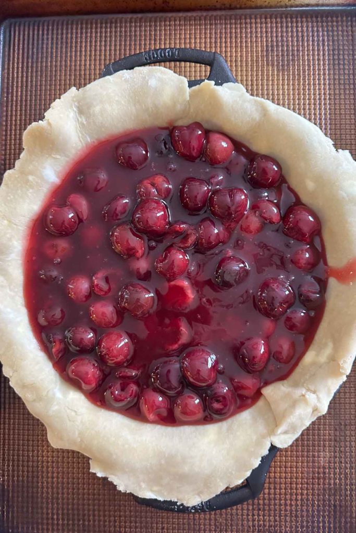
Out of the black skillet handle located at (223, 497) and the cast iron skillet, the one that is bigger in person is the cast iron skillet.
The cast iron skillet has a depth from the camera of 47.8 cm.
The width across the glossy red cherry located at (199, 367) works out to 2.5 cm.
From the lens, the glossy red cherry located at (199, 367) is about 43.7 cm away.
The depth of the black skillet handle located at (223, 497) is 46.9 cm.
